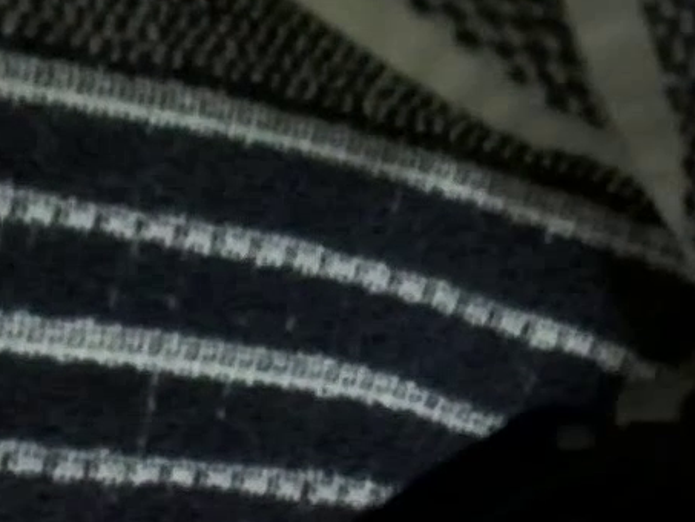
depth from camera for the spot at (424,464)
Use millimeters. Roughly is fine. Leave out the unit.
165

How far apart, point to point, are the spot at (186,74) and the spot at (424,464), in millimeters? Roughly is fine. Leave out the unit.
64

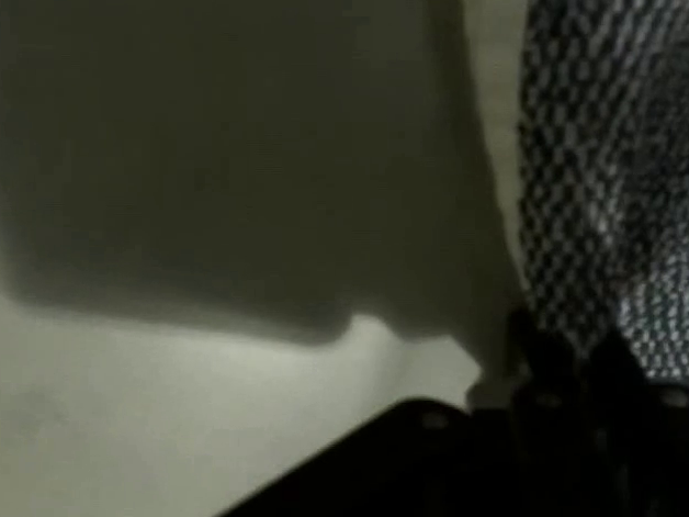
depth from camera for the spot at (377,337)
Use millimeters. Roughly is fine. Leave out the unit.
157

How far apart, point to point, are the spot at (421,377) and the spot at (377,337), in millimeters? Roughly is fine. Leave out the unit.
14

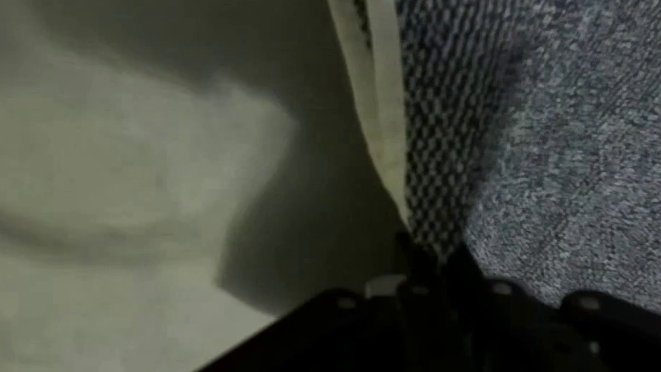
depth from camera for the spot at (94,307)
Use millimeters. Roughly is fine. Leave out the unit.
239

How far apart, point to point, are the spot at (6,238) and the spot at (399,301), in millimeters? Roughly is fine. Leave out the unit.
183

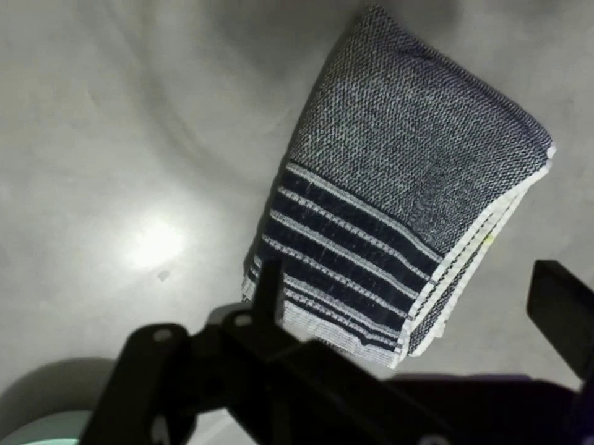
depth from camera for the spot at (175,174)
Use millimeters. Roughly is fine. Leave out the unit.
365

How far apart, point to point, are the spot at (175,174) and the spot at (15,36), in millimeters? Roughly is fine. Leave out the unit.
137

